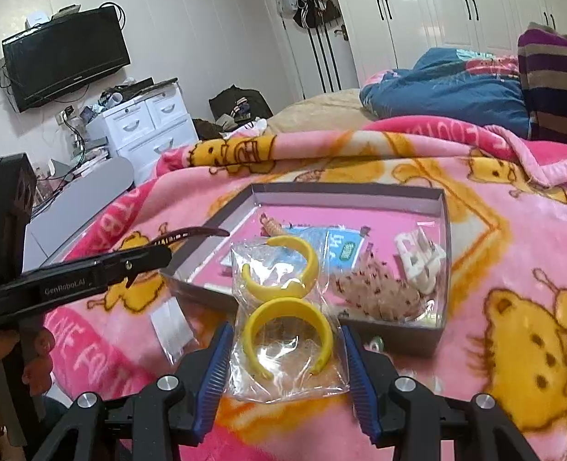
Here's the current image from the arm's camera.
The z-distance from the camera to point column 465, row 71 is 19.8 in.
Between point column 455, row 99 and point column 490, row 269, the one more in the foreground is point column 490, row 269.
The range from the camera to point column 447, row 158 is 17.1 in.
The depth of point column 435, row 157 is 18.3 in.
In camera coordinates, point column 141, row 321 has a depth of 12.0 in.
